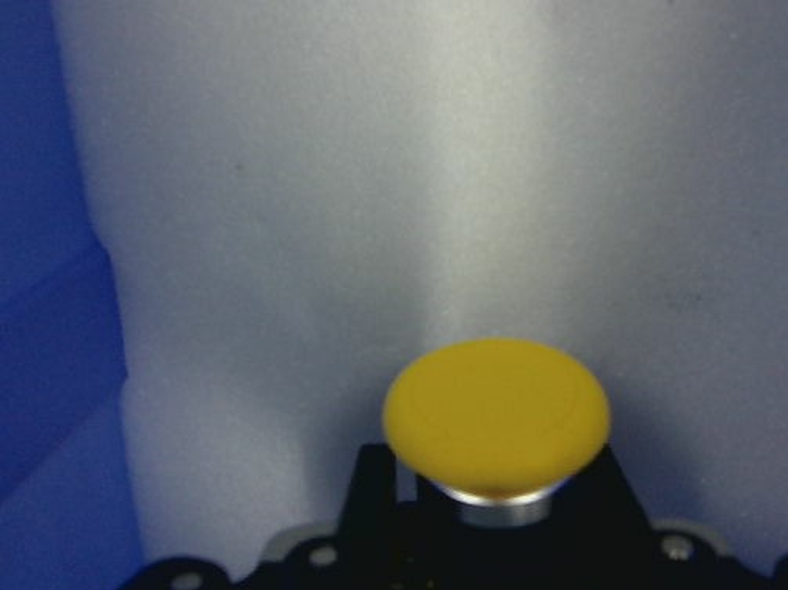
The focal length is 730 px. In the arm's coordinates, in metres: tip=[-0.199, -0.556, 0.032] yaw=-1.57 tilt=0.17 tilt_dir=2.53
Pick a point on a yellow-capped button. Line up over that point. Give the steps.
Yellow-capped button: at (494, 417)
Going straight down, the gripper lands at: (483, 478)
Offset right in the picture ≈ 0.003 m
Offset up in the picture ≈ 0.031 m
Picture right, in the arm's axes = (cos(yaw), sin(yaw)) = (cos(-1.57), sin(-1.57)) = (0.001, -1.000)
Picture up, in the arm's axes = (-sin(yaw), cos(yaw)) = (1.000, 0.001)
Move = offset right × picture right + offset up × picture up = 0.003 × (0.001, -1.000) + 0.031 × (1.000, 0.001) = (0.031, -0.003) m
New position = tip + move = (-0.199, -0.556) + (0.031, -0.003) = (-0.168, -0.559) m
Length of the move = √(0.031² + (-0.003)²) = 0.031 m
Lined up before moving (within 0.02 m)? 0.031 ≥ 0.02, so no
